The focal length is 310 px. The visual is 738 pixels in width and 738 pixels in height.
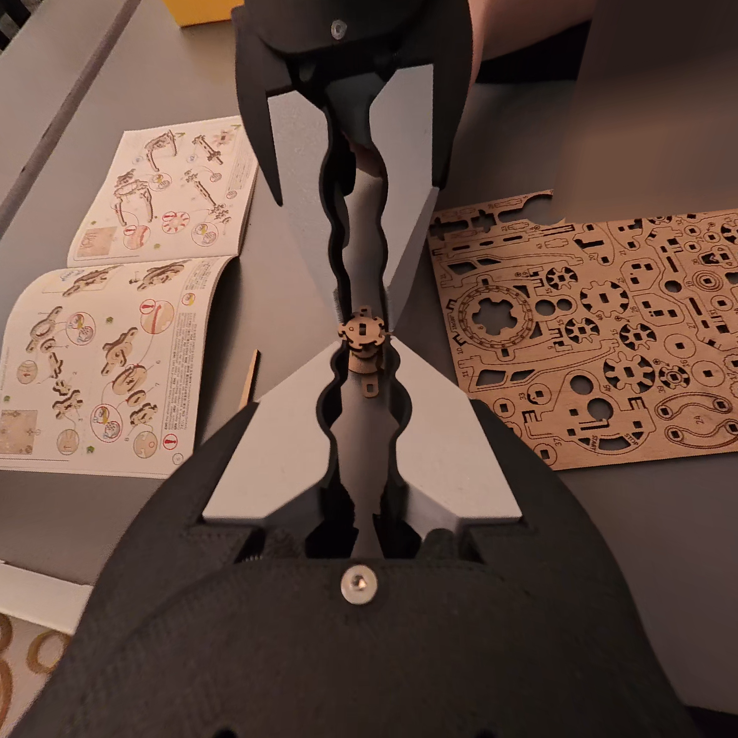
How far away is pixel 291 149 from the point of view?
5.17 inches

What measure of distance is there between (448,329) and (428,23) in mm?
122

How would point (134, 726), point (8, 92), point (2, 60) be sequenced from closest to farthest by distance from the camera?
point (134, 726)
point (8, 92)
point (2, 60)

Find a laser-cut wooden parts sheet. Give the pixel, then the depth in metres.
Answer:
[599,327], 0.163 metres

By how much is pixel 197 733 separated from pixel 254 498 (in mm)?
34

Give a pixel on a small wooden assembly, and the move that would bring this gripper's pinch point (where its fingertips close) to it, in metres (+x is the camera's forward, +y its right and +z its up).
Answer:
[362, 333], offset (0.000, -0.003, 0.003)

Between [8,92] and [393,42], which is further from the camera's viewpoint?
[8,92]

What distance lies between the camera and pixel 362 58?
0.123 metres

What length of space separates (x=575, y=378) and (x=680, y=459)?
0.175ft

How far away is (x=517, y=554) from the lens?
58mm

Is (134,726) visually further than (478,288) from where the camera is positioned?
No

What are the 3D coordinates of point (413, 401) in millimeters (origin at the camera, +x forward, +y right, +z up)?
(95, 14, -10)

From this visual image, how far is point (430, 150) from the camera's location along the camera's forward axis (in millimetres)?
122

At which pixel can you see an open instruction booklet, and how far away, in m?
(120,319), 0.192 m

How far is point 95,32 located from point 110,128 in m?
0.208

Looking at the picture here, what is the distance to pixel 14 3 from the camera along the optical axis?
1.410 m

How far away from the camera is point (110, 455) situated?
0.177m

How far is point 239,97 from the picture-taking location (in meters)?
0.130

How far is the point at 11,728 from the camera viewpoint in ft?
0.462

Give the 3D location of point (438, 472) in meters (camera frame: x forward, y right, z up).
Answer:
(0.073, 0.016, -0.024)
